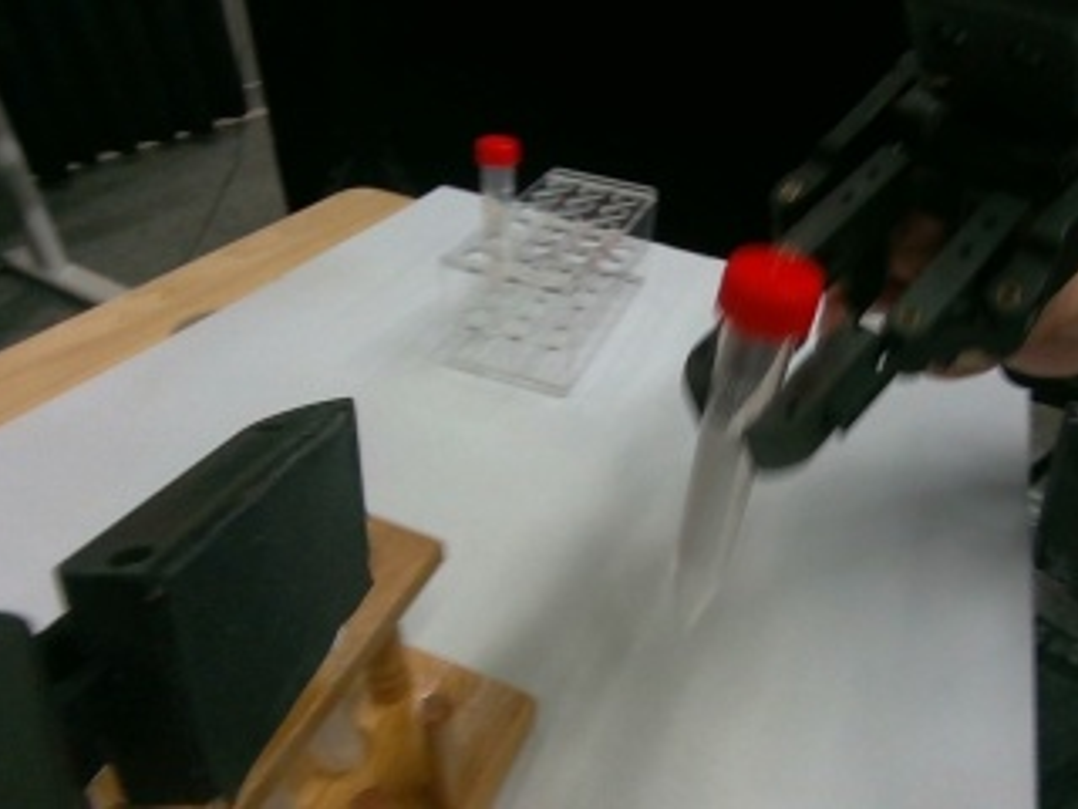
Tell me how wide the cap located at <769, 294> is.
A. 0.02 meters
B. 0.04 meters
=> A.
Depth reading at the cap located at <769, 294>?
A. 0.03 meters
B. 0.05 meters
C. 0.15 meters
D. 0.09 meters
=> C.
